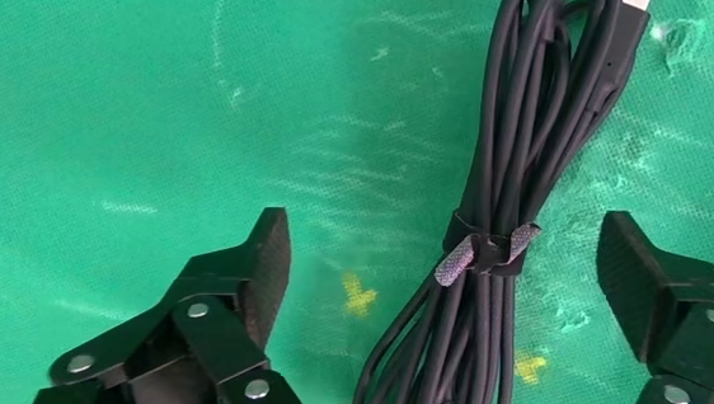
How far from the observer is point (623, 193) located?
0.171 metres

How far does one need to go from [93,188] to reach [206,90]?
2.16 inches

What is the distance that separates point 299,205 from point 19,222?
102mm

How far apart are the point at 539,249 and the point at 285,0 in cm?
11.5

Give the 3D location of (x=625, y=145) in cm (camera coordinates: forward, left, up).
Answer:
(16.8, -8.5, 1.8)

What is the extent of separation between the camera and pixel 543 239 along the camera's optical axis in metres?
0.179

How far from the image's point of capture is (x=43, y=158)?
202 millimetres

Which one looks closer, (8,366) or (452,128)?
(452,128)

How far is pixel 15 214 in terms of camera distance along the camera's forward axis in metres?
0.209

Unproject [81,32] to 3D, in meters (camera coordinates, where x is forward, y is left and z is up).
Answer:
(0.190, 0.089, 0.056)

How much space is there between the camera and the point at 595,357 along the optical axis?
0.186 meters

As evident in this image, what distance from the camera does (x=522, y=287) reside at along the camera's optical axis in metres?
0.185

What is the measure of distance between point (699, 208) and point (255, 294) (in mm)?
140

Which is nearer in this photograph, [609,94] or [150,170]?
[609,94]

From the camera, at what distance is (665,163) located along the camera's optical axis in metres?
0.167

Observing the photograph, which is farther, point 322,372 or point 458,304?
point 322,372

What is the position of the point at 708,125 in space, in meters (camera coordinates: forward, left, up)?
(0.162, -0.110, 0.024)

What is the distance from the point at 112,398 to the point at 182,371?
0.047 ft

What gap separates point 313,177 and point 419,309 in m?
0.058

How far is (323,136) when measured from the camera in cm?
18.5

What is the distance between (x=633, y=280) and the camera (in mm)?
130
